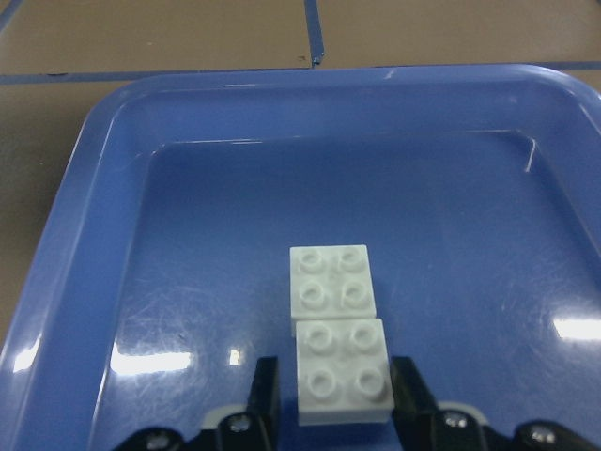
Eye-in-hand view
What's the move from fingertips to the block located at (343, 373), per gripper axis?
Answer:
Looks like 0 cm to the right, 1 cm up and 1 cm back.
